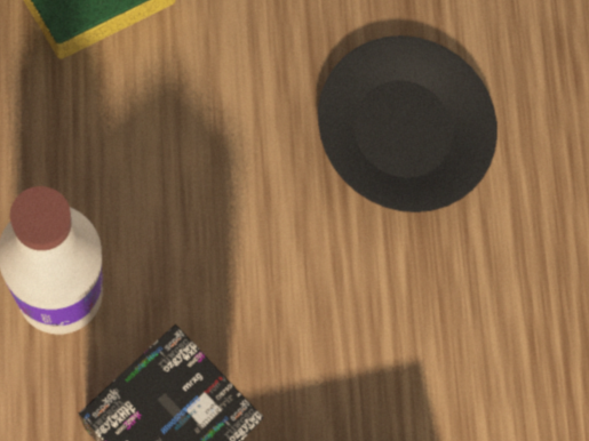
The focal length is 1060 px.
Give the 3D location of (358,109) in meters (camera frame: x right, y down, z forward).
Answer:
(0.050, -0.086, 0.824)

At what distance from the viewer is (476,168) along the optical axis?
816 millimetres

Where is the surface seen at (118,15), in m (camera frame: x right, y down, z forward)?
(-0.129, -0.150, 0.780)

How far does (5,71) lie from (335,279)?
290mm

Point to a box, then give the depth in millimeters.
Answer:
(169, 418), 558 millimeters

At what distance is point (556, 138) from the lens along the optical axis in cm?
85.1

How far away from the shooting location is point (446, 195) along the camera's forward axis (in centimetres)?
80.6

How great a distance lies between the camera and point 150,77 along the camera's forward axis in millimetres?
805

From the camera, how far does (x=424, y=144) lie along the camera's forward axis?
82.6 cm

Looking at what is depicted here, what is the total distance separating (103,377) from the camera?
747 millimetres

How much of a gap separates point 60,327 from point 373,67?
0.31 meters

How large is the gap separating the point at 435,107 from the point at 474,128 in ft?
0.11

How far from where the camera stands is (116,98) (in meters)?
0.80

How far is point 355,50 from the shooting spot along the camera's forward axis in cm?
81.9

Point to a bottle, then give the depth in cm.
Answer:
(52,262), 57.5 cm

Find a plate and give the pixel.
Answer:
(407, 123)
